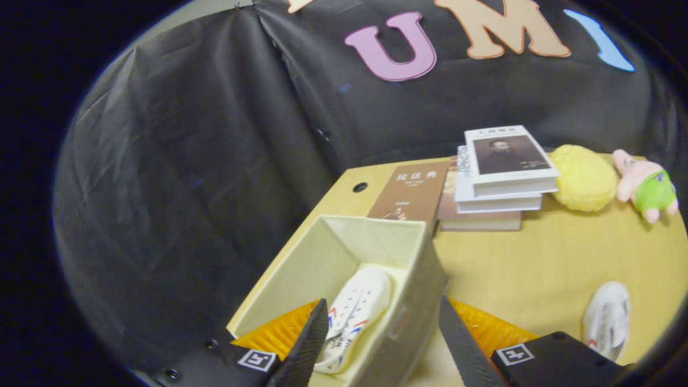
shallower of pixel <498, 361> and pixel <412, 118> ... pixel <498, 361>
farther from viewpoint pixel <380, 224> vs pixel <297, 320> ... pixel <380, 224>
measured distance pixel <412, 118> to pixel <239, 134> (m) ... 0.694
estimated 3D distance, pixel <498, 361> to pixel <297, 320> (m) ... 0.107
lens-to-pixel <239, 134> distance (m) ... 0.810
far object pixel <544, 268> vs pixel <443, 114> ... pixel <443, 114>
